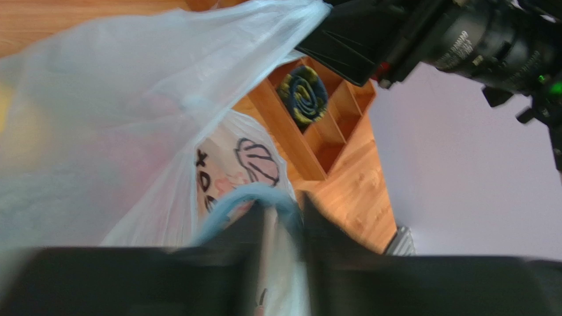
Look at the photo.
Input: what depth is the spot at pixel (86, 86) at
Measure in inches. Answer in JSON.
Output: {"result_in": 10.9}
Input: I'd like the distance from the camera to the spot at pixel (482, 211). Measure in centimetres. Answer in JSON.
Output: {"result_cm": 65.4}
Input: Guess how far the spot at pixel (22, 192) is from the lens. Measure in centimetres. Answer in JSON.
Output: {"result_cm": 24.1}
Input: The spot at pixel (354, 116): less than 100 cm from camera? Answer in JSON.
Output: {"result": true}
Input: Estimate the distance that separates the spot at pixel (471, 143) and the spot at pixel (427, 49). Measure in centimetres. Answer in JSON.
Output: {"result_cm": 50.7}
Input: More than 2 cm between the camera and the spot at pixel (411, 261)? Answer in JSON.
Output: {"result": true}
